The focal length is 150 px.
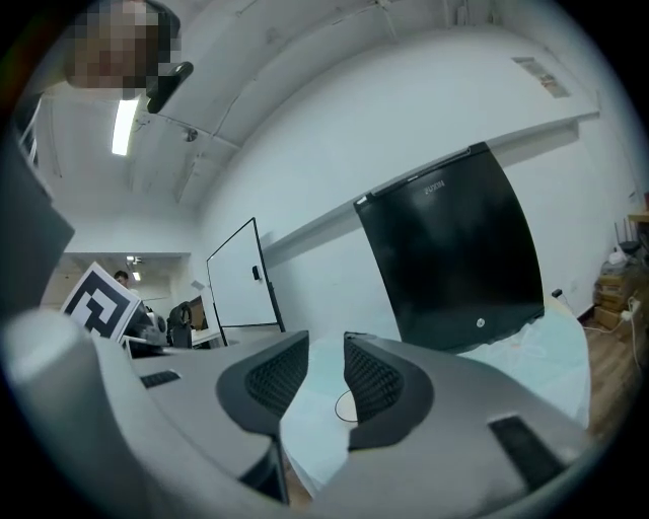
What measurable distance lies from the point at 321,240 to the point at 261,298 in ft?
2.185

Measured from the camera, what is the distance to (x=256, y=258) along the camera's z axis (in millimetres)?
1154

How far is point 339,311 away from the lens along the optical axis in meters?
1.138

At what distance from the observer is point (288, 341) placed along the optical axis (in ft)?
0.291

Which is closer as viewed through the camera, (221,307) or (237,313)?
(237,313)

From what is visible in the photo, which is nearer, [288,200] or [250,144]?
[288,200]

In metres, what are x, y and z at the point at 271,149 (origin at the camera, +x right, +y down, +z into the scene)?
(-0.548, -1.087, 1.312)

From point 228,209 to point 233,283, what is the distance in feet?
3.237

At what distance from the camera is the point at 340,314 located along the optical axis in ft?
3.719

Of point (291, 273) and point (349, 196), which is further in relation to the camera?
point (291, 273)

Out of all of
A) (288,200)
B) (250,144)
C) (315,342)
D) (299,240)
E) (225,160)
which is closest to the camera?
(315,342)

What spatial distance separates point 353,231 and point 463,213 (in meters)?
0.812

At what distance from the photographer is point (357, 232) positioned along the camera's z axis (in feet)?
3.455

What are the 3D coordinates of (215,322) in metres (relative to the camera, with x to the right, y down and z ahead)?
(-1.808, 1.077, 2.089)

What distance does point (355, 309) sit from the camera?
3.511 ft

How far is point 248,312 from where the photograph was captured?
48.79 inches

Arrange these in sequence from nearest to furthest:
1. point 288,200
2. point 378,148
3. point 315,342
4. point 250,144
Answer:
point 315,342 < point 378,148 < point 288,200 < point 250,144

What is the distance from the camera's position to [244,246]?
1.232 m

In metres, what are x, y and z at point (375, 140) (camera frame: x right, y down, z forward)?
(0.323, -0.758, 0.826)

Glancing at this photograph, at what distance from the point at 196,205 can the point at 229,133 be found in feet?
5.842

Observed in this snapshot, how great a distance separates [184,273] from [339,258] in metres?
4.305

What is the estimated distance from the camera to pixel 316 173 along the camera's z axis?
1045 mm

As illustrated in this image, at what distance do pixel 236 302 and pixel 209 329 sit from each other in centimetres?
149.8
